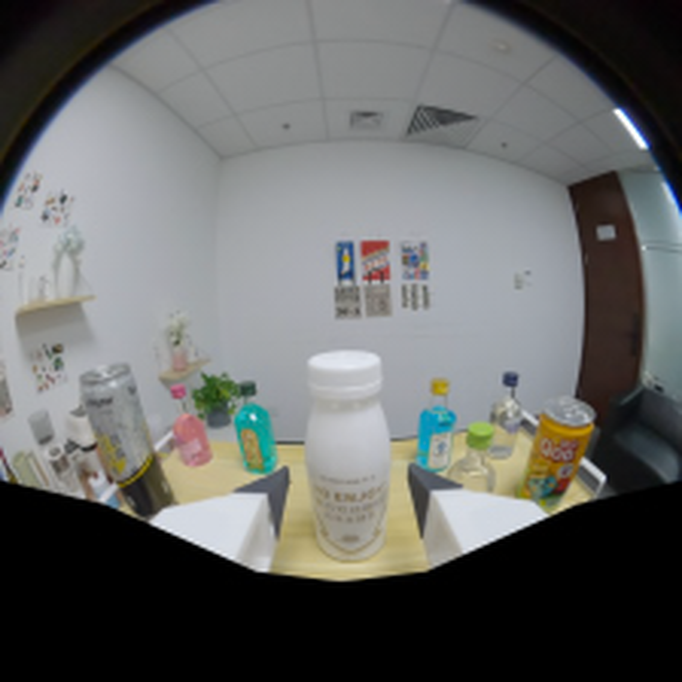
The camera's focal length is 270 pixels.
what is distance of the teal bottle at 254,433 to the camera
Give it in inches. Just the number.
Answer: 9.7
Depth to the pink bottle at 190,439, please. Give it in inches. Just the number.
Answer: 10.0
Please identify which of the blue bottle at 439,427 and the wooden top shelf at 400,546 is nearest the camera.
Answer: wooden top shelf
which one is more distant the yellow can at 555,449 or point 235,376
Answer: point 235,376
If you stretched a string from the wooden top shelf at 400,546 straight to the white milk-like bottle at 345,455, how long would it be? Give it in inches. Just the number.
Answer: 4.3
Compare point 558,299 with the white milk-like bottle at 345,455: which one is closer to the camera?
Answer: white milk-like bottle at 345,455
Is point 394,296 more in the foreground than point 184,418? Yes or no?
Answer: no
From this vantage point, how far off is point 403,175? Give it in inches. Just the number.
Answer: 69.2
